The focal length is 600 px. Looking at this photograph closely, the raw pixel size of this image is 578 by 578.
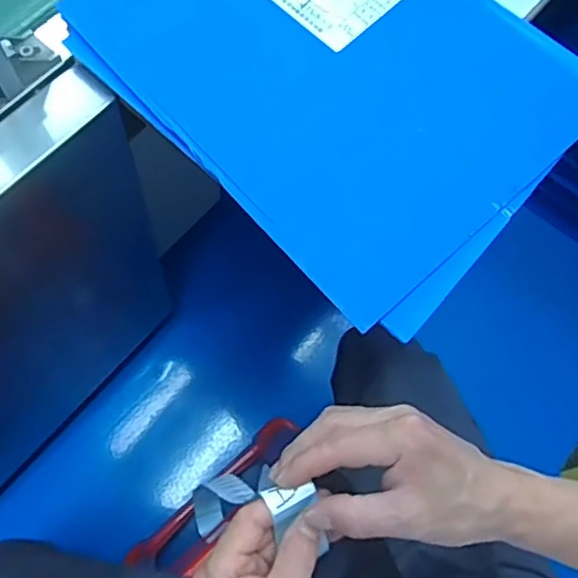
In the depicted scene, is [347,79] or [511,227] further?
[511,227]

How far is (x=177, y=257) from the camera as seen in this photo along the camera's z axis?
1.153 metres

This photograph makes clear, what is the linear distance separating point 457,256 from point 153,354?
0.864 metres

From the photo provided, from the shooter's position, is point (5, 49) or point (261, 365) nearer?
point (5, 49)

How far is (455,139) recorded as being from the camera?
0.438 m

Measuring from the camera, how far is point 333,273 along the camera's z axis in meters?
0.402

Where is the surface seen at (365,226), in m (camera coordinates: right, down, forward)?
(0.053, -0.046, 0.423)

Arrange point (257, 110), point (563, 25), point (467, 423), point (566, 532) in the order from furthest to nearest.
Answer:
1. point (563, 25)
2. point (467, 423)
3. point (257, 110)
4. point (566, 532)

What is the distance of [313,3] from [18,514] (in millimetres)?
1002

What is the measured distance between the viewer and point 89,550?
1110mm

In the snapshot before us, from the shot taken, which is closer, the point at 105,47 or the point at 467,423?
the point at 105,47

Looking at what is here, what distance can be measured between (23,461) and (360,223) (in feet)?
2.998

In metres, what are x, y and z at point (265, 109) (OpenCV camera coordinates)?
(-0.018, -0.135, 0.435)

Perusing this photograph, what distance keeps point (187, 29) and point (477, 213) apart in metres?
0.258

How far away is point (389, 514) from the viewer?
0.378m

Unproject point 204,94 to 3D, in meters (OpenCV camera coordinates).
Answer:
(-0.064, -0.146, 0.430)

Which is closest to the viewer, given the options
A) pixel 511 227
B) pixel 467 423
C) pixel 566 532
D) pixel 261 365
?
pixel 566 532

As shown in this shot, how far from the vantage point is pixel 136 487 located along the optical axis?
115.3 centimetres

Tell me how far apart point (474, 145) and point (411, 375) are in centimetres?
35.9

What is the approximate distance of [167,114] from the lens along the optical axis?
41.8 centimetres

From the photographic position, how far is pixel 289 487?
1.295 ft

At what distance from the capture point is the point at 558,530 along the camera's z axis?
39.1 centimetres

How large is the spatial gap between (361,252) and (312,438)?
0.125m
